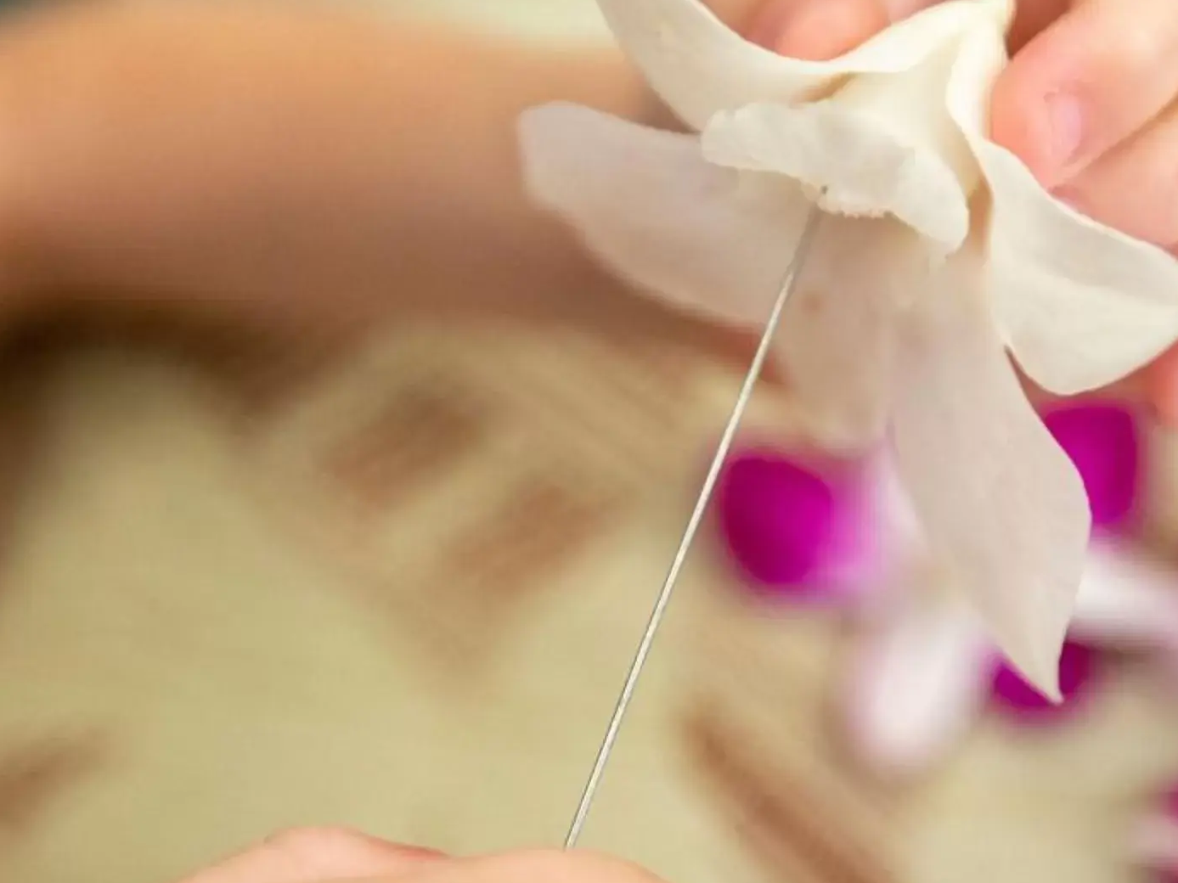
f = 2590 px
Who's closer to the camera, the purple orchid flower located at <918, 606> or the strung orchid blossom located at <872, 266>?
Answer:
Closer: the strung orchid blossom
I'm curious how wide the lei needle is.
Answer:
Probably around 1 mm.
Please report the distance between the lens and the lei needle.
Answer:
Roughly 216 mm.
